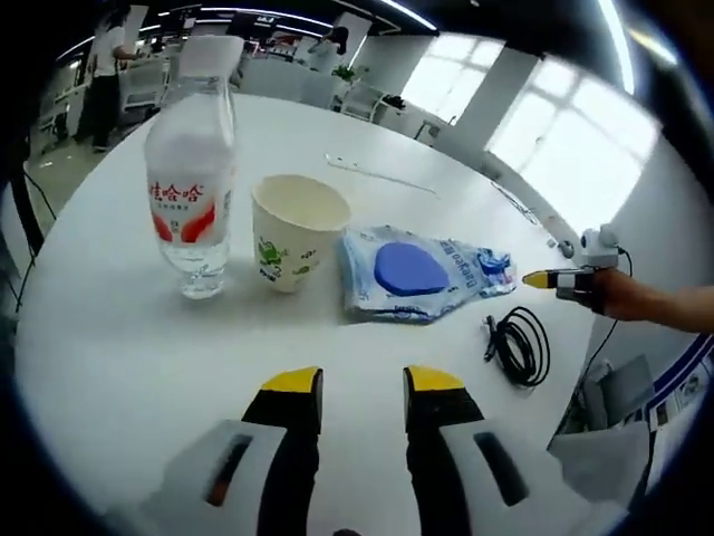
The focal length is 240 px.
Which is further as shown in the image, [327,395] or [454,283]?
[454,283]

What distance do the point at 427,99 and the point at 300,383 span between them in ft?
14.168

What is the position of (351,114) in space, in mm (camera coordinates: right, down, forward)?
(-170, -2103, 2768)

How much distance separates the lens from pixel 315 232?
5.66 inches

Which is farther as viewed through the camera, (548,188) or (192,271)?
(548,188)

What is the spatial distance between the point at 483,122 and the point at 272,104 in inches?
110.69

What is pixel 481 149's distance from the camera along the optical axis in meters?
2.388

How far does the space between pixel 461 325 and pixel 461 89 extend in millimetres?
3828

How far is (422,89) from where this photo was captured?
10.499 ft

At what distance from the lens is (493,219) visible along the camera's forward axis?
669 mm

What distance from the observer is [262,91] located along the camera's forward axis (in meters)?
0.733

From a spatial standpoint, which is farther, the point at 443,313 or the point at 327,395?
the point at 443,313

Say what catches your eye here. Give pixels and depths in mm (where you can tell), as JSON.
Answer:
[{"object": "coiled black cable", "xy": [519, 343]}, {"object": "clear water bottle", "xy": [192, 179]}, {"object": "blue lid", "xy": [420, 270], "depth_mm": 279}, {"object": "large round white table", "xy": [124, 369]}, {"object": "paper cup", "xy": [296, 230], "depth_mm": 139}]

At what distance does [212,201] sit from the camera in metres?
0.103

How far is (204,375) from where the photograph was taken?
120mm

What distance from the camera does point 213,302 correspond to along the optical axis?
0.519 feet

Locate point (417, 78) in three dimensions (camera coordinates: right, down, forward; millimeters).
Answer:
(982, -3447, 3223)

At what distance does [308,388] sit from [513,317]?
362 millimetres
